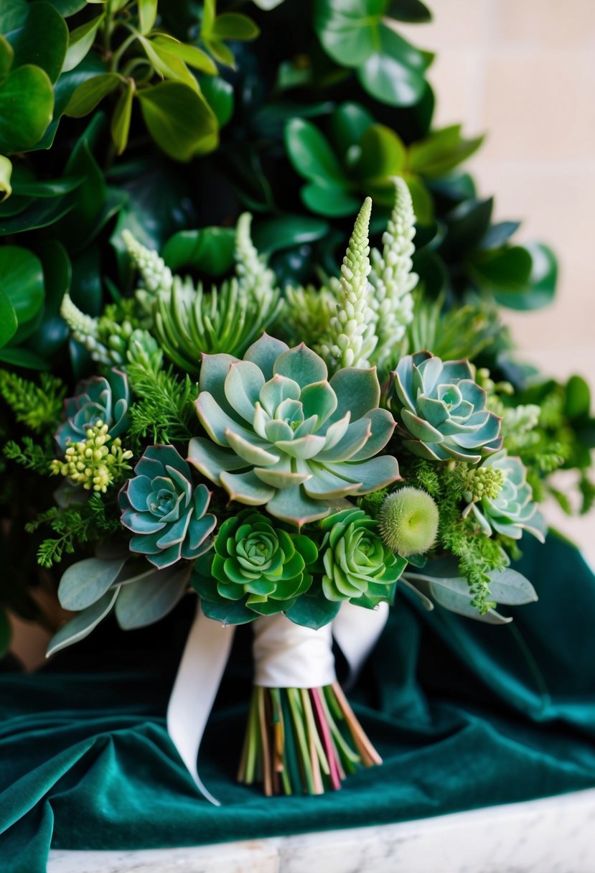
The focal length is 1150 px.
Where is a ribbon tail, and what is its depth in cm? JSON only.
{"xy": [197, 689], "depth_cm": 74.1}
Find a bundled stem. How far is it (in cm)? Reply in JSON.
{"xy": [302, 741], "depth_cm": 71.5}
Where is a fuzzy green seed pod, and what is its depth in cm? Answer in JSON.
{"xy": [408, 521], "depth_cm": 64.1}
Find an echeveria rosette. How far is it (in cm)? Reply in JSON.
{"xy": [291, 431], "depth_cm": 62.3}
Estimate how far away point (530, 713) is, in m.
0.805
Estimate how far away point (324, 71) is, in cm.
84.3
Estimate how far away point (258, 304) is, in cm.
71.8
